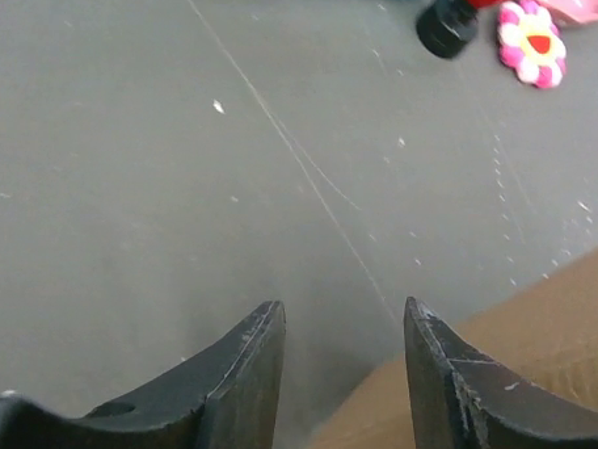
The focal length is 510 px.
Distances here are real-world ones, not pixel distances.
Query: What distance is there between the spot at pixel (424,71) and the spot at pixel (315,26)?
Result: Approximately 8.1 centimeters.
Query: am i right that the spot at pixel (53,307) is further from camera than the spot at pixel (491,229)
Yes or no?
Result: No.
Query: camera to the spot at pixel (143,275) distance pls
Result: Approximately 22.4 centimeters.
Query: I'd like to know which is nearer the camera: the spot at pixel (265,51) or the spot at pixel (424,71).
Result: The spot at pixel (265,51).
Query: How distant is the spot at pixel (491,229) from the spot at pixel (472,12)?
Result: Approximately 14.5 centimeters.
